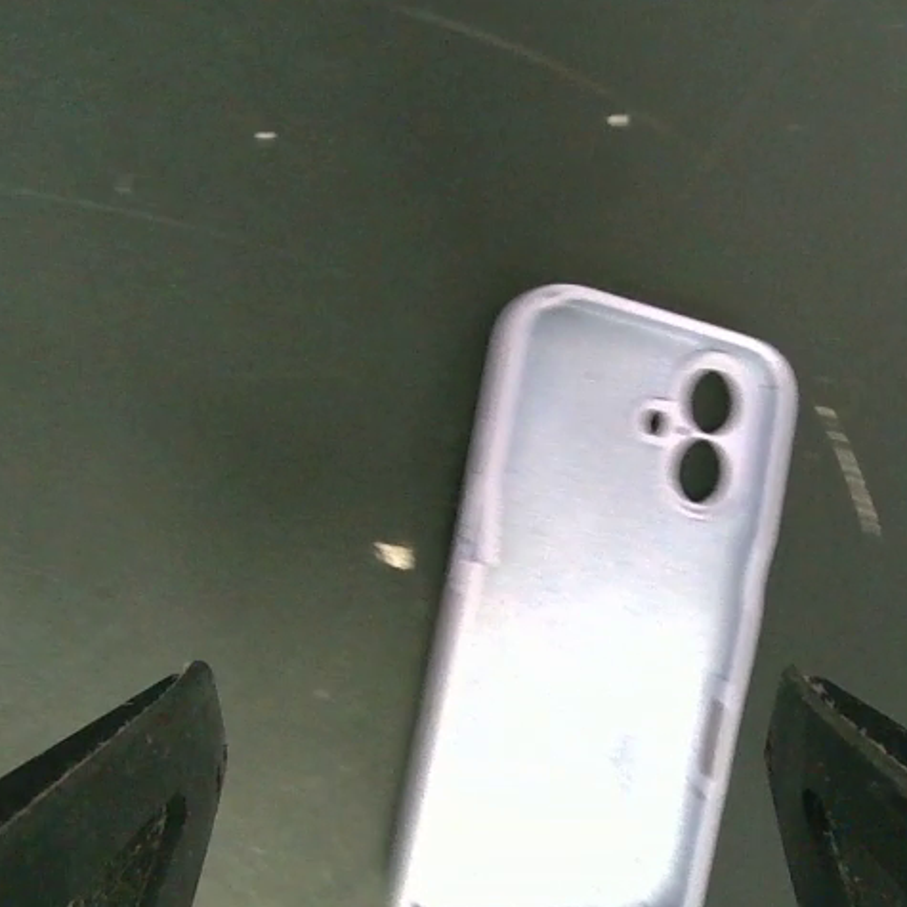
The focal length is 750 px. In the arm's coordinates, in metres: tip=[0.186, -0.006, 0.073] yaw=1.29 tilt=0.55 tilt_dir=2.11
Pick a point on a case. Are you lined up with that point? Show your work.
Case: at (600, 619)
Spot straight below the gripper: (369, 596)
Gap right in the picture ≈ 0.055 m
Gap up in the picture ≈ -0.010 m
Picture right, in the arm's axes = (cos(yaw), sin(yaw)) = (cos(1.29), sin(1.29)) = (0.277, 0.961)
Picture up, in the arm's axes = (-sin(yaw), cos(yaw)) = (-0.961, 0.277)
Move = gap right * picture right + gap up * picture up = 0.055 * (0.277, 0.961) + (-0.010) * (-0.961, 0.277) = (0.025, 0.050) m
New position = tip + move = (0.186, -0.006) + (0.025, 0.050) = (0.211, 0.044) m
Length of the move = sqrt(0.025^2 + 0.050^2) = 0.056 m
Lined up (within 0.02 m)? 0.056 >= 0.02, so no
